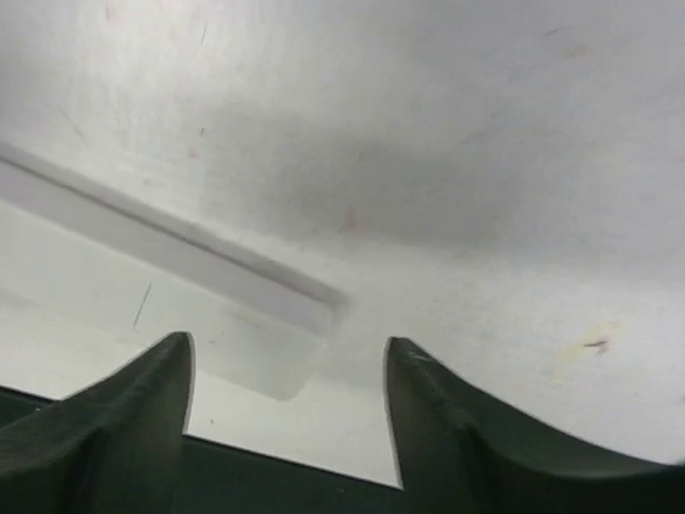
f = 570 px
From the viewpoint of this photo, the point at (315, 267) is 193 millimeters away.
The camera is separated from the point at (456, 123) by 164 millimeters.
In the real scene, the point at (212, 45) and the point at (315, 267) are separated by 77 millimeters, point to point.
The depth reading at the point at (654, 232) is 182 millimeters.
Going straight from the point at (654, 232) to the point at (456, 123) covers 73 millimeters.
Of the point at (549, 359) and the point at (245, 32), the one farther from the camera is the point at (549, 359).
